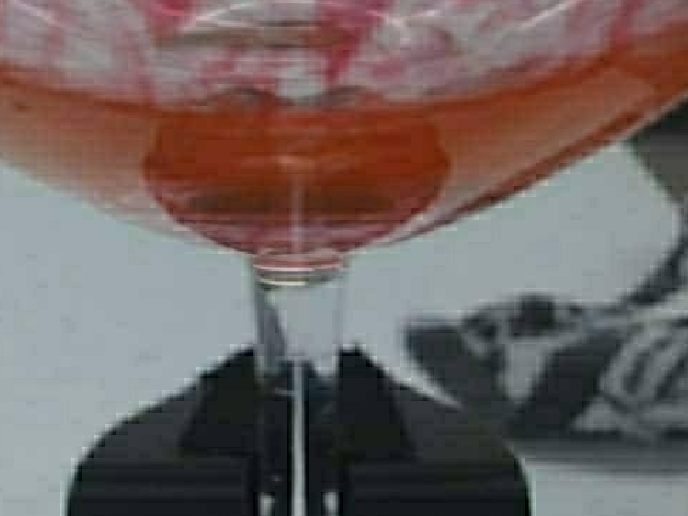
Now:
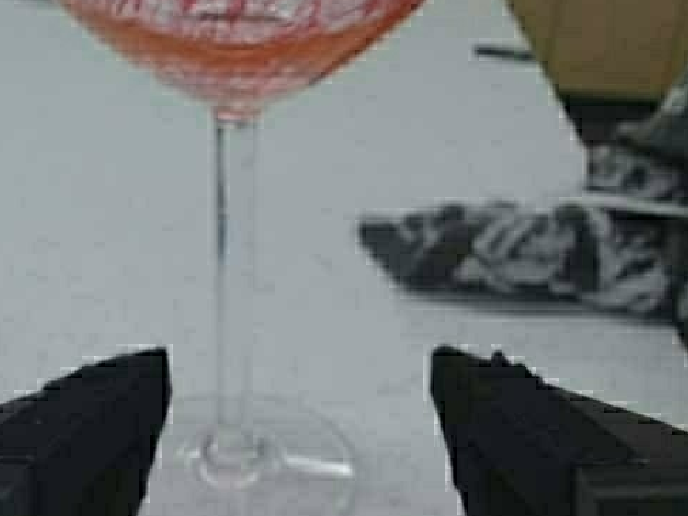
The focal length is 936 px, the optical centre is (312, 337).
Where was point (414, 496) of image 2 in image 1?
out of view
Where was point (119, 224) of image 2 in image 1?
[74, 389]
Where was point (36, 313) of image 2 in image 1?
out of view
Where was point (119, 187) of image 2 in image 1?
[71, 318]
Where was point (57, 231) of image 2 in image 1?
out of view
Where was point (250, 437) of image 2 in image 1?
out of view
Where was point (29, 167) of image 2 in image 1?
out of view
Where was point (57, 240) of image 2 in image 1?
out of view
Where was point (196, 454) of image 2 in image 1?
out of view
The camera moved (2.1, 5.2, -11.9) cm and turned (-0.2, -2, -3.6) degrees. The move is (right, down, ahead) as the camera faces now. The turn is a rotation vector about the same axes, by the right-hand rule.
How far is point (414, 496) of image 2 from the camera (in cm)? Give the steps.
Match in image 1: out of view, so can't triangulate
Estimated depth: about 22.7 cm
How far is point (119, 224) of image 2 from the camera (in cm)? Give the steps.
Match in image 1: (74, 389)
Lens distortion: small
Without the rotation = (74, 389) rotated by (0.2, 2, 3.6) degrees = (106, 371)
Disparity in y = 371 - 224 = 147 px
Pixels from centre = 371 - 337 = 34 px
Depth = (focal length * move down - pixels from centre * move ahead) / disparity = (936 * 5.2 - 34 * (-11.9)) / 147 = (4867.2 - (-404.6)) / 147 = 5271.8 / 147 = 35.9 cm
